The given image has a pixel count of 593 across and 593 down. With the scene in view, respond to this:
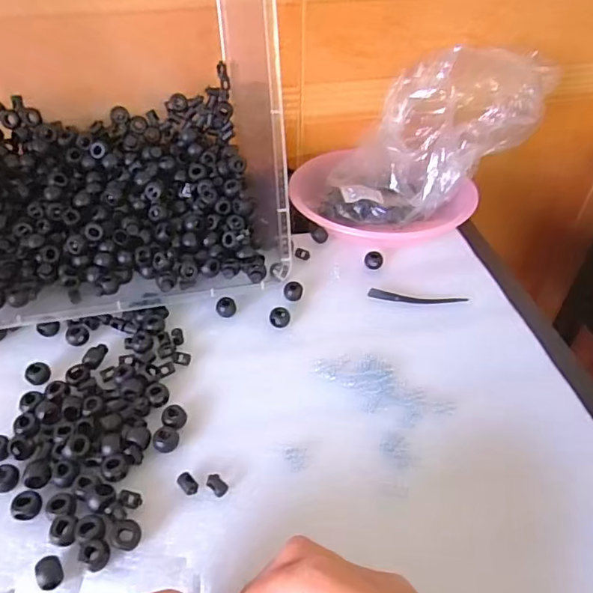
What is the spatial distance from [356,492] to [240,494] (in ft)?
0.251

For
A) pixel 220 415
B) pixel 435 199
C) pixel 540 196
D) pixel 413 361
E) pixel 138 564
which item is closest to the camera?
pixel 138 564

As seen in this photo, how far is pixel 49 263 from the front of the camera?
45.2 cm

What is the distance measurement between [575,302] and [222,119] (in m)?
0.634

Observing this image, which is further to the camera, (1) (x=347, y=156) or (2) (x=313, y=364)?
(1) (x=347, y=156)

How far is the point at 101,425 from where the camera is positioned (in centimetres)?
36.4

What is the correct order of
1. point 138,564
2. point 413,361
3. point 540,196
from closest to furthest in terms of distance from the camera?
point 138,564
point 413,361
point 540,196

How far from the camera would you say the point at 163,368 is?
41.2 cm

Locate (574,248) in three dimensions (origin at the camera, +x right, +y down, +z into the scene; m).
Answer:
(0.440, -0.075, 0.831)

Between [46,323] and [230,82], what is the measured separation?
0.930ft

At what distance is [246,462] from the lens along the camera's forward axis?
361 mm

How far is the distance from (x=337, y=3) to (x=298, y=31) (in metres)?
0.048

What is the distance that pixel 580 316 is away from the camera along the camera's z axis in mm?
844

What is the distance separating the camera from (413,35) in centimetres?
57.3

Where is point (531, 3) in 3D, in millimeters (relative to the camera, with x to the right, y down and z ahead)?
(256, -319, 572)

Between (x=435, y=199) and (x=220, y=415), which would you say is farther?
(x=435, y=199)

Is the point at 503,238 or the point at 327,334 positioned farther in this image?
the point at 503,238

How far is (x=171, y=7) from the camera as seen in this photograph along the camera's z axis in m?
0.490

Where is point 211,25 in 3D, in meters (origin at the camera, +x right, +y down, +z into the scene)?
(-0.081, -0.257, 0.498)

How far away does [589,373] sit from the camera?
2.692ft

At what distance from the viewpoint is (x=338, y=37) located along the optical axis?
553 millimetres

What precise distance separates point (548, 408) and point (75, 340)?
372 millimetres

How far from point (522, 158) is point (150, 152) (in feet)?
1.702
